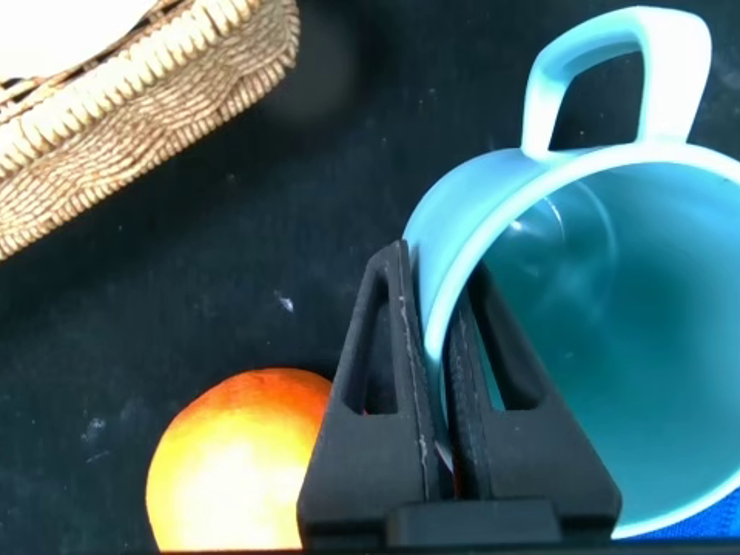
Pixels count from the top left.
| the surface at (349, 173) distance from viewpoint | 17.7 centimeters. |
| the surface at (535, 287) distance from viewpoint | 16.5 centimeters. |
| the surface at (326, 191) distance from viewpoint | 17.7 centimeters. |
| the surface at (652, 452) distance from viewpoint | 11.7 centimeters. |
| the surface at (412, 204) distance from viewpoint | 18.0 centimeters. |
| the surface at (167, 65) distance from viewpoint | 10.7 centimeters. |
